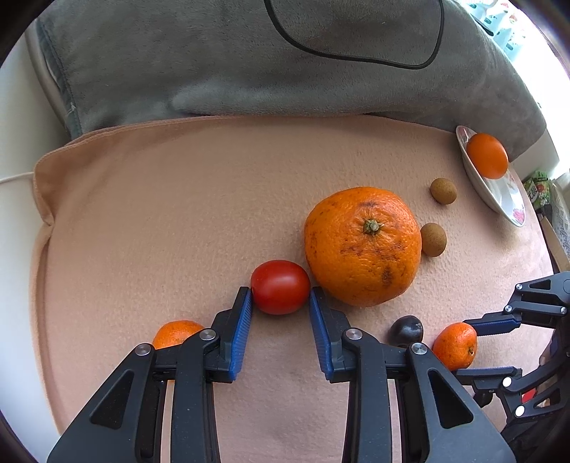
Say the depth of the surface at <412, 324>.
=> 11.4 cm.
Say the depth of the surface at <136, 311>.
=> 11.0 cm.
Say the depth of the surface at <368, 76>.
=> 14.8 cm.
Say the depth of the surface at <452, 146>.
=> 22.6 cm.
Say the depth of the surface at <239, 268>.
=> 13.1 cm.
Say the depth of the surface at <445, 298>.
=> 13.9 cm.
